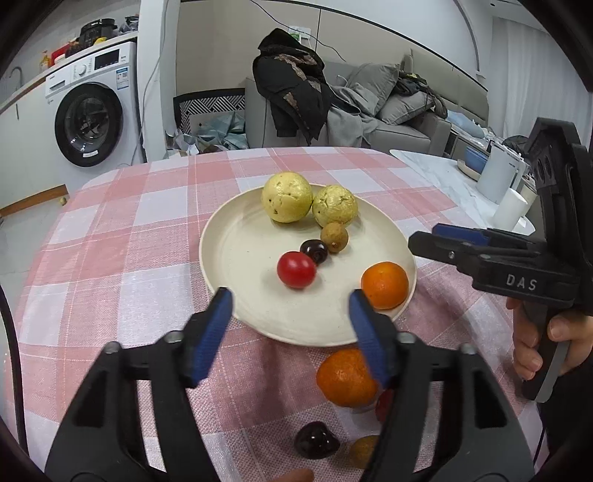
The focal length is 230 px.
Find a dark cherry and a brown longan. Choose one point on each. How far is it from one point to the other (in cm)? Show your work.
Dark cherry: at (314, 251), depth ≈ 19.4 cm
Brown longan: at (334, 238), depth ≈ 20.4 cm
Offset in the image plane ≈ 2.2 cm
Depth offset = 20.4 − 19.4 = 1.0 cm
Distance = √(offset in the image plane² + depth offset²) = √(2.2² + 1.0²) = 2.4 cm
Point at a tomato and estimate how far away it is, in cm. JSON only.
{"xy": [295, 270], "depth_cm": 17.0}
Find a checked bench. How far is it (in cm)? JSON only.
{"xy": [111, 260], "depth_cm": 18.3}
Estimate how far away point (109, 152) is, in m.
0.878
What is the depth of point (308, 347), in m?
0.151
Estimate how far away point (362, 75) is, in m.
1.278
